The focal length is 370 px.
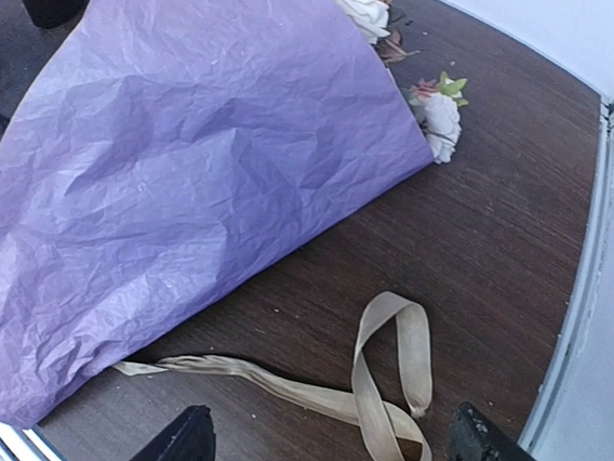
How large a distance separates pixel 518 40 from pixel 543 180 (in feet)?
0.841

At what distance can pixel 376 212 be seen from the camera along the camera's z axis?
314 mm

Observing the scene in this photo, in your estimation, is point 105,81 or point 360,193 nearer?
point 105,81

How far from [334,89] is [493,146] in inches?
8.76

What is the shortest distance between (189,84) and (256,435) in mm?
243

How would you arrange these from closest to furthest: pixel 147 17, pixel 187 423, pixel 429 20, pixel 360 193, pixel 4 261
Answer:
pixel 187 423 < pixel 147 17 < pixel 4 261 < pixel 360 193 < pixel 429 20

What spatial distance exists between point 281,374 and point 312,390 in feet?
0.087

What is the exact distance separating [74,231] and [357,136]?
0.650 ft

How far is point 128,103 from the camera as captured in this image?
16.7 cm

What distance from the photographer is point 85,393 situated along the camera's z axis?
0.252 meters

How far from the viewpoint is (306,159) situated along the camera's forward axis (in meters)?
0.249

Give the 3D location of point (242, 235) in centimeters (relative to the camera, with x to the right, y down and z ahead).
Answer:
(-4.3, 0.3, 24.2)

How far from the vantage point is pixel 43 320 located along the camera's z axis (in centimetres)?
20.6

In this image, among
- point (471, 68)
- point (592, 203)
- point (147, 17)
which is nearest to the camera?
point (147, 17)

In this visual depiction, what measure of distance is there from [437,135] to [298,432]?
0.856 feet

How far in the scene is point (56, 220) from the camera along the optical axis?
7.38 inches

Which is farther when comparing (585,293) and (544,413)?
(585,293)

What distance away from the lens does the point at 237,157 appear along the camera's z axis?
8.66 inches

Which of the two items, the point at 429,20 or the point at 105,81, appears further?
the point at 429,20

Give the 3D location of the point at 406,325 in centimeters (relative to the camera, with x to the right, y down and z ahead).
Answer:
(7.8, 7.5, 27.6)

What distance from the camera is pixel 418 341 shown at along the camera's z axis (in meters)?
0.272

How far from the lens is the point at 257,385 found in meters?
0.262

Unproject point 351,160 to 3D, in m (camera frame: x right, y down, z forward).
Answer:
(0.033, -0.051, 0.266)
